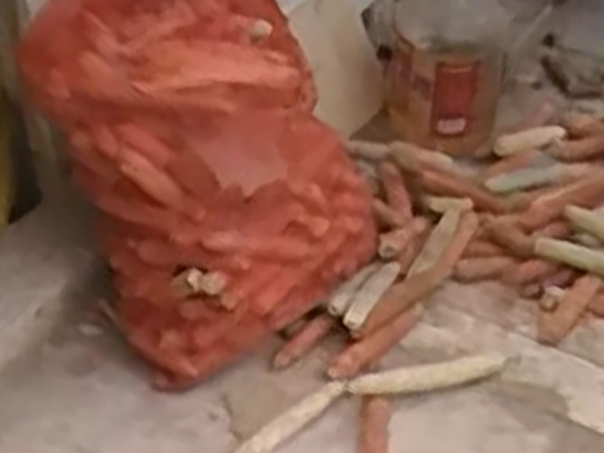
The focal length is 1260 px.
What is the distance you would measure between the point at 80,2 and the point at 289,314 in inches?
17.93

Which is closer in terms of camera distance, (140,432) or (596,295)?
(140,432)

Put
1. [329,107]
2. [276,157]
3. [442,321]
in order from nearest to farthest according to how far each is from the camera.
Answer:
[276,157], [442,321], [329,107]

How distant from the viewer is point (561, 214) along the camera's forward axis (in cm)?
167.2

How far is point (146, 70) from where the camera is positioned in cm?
143.1

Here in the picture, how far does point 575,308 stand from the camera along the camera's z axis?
1.617m

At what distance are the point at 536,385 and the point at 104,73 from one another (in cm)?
64.5

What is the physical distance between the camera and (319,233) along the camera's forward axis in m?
1.516

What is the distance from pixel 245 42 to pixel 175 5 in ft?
0.435

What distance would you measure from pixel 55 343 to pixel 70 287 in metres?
0.080

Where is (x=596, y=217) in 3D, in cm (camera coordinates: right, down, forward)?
(39.4, -1.2, 167.2)

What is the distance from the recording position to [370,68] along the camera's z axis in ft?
6.191

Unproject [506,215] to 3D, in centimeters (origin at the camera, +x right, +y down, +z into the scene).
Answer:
(27.7, -1.4, 169.8)

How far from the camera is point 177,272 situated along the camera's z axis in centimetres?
148.0

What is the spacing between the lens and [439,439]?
147.9 centimetres

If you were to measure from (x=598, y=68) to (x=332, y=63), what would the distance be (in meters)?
0.467

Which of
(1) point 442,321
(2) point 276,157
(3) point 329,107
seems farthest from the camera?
(3) point 329,107

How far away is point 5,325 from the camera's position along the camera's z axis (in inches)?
62.77

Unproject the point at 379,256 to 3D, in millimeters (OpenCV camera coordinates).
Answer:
(102, 39, 1647)

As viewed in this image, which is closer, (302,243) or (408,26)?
(302,243)

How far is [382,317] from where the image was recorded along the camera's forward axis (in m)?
1.578

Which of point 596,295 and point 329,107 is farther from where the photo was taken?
point 329,107

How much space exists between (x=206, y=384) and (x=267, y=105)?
13.41 inches
